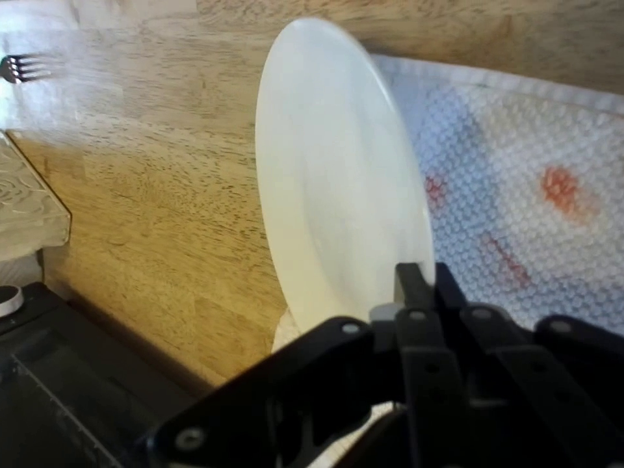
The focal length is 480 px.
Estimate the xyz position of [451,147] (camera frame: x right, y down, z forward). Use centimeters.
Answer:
(5.8, -3.6, 19.5)

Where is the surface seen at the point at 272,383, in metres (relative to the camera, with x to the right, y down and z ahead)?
(-0.008, 0.031, 0.099)

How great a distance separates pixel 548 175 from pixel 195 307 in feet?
0.959

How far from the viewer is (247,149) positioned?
0.301 meters

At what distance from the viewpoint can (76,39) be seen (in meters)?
0.407

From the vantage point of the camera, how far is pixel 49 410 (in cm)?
38.3

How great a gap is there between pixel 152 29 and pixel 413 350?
1.035 feet

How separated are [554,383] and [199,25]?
11.47 inches

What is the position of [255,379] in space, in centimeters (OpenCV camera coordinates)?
(-1.2, 3.1, 10.1)

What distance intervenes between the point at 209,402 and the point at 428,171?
0.142 m

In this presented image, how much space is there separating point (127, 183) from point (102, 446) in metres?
0.204

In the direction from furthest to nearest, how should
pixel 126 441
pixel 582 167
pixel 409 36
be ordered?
pixel 126 441 > pixel 409 36 > pixel 582 167

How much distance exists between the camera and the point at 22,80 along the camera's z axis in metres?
0.493

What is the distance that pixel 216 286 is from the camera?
14.24 inches

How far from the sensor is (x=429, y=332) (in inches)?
4.63

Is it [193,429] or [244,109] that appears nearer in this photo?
[193,429]

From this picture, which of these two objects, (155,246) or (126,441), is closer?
(126,441)

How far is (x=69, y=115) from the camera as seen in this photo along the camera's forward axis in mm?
450

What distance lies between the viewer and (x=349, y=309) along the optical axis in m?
0.242

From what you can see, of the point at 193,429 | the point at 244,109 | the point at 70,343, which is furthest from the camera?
the point at 70,343

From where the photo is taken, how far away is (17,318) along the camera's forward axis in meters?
0.476

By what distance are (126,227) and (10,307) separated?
15.7 cm
